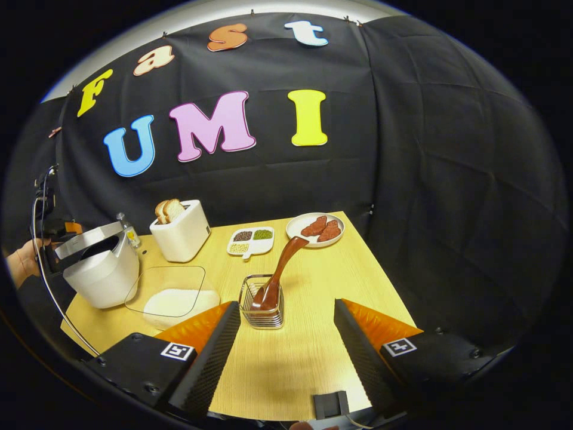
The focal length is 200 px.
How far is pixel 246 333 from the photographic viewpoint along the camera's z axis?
31.6 centimetres

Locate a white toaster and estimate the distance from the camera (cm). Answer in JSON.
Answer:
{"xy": [182, 236], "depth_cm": 55.1}

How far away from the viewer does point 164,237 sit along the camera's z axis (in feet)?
1.73

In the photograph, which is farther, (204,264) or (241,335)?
(204,264)

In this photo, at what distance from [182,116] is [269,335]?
2.992ft

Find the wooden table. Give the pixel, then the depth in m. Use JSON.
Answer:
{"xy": [296, 358], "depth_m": 0.253}

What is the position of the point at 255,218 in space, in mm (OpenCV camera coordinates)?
(-147, 20, 893)

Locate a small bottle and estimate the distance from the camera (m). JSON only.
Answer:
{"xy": [127, 229], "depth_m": 0.628}

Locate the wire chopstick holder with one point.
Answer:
(259, 316)

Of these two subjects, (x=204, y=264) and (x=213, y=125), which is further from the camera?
(x=213, y=125)

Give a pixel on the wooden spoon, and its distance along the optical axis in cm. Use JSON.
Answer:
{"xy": [278, 272], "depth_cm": 35.2}

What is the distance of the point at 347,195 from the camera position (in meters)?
0.90

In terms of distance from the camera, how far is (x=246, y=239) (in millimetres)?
653

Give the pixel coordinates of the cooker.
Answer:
[101,278]

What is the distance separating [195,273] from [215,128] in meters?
0.63

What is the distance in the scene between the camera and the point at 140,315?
26.8 cm

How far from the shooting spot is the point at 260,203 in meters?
0.86

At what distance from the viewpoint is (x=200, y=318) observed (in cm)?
10.3

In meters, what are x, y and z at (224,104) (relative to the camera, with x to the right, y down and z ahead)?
(-0.249, -0.516, 0.633)

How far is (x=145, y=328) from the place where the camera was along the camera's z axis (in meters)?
0.29

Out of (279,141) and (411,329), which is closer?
(411,329)

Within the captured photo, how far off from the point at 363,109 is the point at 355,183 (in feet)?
1.35

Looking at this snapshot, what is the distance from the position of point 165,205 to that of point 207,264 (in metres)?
0.26
